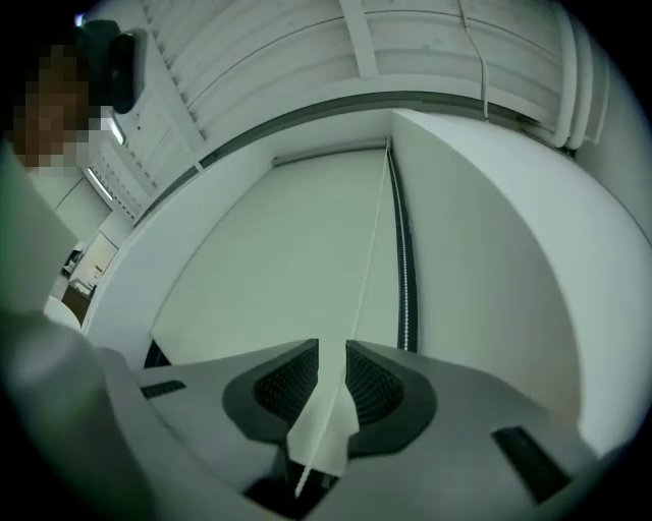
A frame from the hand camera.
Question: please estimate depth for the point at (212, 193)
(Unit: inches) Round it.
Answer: 22

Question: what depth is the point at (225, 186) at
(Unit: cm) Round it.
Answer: 60

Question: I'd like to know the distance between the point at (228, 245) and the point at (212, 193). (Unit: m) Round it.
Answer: 0.30

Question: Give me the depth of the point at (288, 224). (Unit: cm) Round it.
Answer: 47

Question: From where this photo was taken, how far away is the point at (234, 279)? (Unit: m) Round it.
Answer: 0.38

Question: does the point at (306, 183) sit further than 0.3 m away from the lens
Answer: Yes.

